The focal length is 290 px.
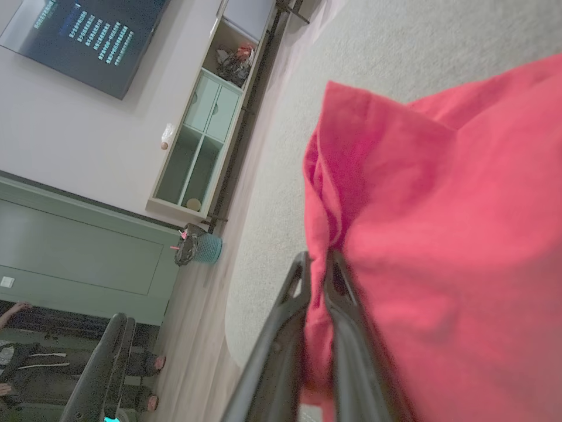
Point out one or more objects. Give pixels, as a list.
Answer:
- red fabric (494, 206)

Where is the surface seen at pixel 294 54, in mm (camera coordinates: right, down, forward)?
(93, -1031, 1902)

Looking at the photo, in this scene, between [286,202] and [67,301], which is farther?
[67,301]

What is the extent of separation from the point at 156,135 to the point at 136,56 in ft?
1.86

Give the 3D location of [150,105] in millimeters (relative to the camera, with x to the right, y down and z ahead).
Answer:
(-927, -756, 2162)

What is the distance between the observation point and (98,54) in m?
2.02

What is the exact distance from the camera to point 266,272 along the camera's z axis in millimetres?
303

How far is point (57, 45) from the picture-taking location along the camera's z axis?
192.9cm

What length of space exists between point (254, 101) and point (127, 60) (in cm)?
93.1

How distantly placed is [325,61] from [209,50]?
2.34 metres

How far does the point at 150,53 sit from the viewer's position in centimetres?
220.0

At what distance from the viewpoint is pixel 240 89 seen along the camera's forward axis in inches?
88.57

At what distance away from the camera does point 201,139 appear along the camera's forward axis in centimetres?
219.5

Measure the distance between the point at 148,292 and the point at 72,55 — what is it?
6.414ft

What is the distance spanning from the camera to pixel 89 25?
200.0 centimetres

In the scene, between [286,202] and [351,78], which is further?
[286,202]

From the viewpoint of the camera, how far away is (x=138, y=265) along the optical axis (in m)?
2.76

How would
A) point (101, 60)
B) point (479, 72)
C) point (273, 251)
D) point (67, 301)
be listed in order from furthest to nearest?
1. point (67, 301)
2. point (101, 60)
3. point (273, 251)
4. point (479, 72)
